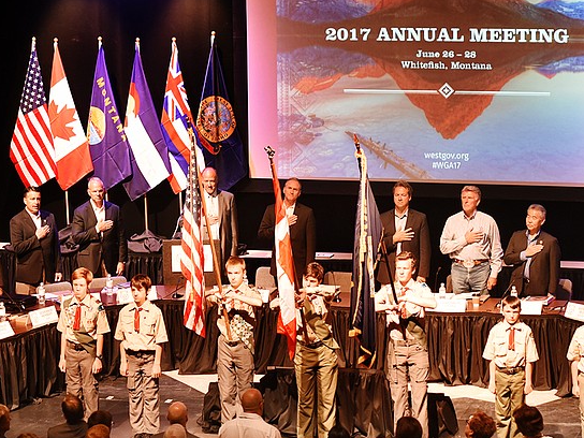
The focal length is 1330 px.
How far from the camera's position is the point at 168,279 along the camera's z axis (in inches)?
548

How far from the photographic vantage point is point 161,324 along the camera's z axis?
11.5 m

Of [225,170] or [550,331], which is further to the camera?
[225,170]

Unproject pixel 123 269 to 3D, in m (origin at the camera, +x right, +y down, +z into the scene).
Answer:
(-1.85, 0.56, 14.62)

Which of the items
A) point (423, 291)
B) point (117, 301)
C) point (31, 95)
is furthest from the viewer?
point (31, 95)

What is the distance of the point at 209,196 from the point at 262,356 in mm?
1771

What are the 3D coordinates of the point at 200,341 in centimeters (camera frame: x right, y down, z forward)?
(-97, 129, 1399)

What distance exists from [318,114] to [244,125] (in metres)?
0.96

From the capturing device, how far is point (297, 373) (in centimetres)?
1139

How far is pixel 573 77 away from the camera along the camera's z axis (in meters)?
15.7

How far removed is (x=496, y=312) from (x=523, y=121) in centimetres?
359

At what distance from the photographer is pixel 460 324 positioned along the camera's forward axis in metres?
13.3

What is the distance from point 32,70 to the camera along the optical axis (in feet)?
52.3

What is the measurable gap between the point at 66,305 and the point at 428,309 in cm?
331

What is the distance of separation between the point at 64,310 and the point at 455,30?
20.9 feet

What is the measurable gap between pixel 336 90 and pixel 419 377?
5763mm

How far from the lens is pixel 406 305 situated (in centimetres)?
1127

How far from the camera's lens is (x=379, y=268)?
13.5 m

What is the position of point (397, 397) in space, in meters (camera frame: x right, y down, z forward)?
(0.91, 1.54, 11.44)

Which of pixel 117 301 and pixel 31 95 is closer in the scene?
pixel 117 301

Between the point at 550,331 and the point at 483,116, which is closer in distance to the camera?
the point at 550,331

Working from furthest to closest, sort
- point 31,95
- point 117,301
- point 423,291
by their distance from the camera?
point 31,95, point 117,301, point 423,291

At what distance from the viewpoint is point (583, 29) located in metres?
15.6
